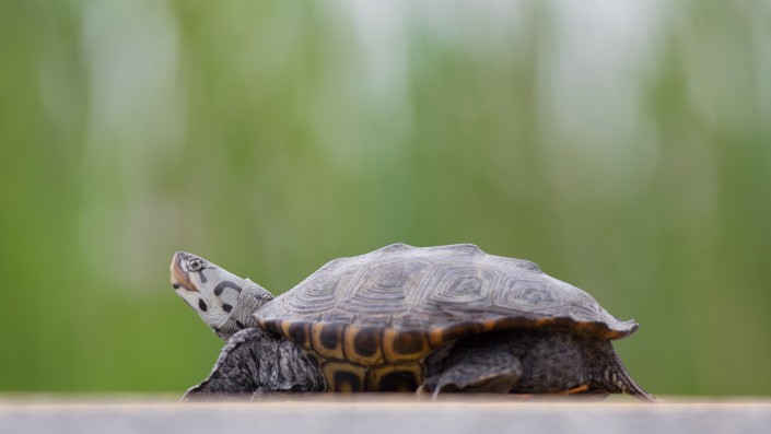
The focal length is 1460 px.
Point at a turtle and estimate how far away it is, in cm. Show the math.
Pixel: (407, 329)
Edge pixels: (174, 290), (630, 332)
Apparent size = √((630 - 174)² + (332 - 290)²) = 458 px
Physical size ≈ 21.7 cm
Depth = focal length · physical size / apparent size = 1460 · 21.7 / 458 = 69.2 cm
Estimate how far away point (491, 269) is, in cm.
69.4
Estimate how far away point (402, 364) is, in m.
0.685
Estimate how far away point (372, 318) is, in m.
0.683
